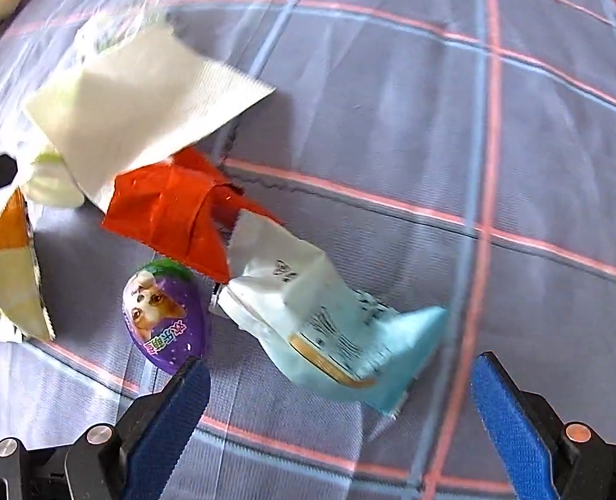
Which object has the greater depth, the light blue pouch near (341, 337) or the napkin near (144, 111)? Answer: the napkin
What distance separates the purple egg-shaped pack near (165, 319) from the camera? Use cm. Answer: 18.2 cm
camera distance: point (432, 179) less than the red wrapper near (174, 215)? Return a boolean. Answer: false
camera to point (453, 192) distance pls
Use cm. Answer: 21.0 cm
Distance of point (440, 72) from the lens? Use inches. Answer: 9.2 in
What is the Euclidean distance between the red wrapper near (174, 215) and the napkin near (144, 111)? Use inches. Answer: 5.2 in
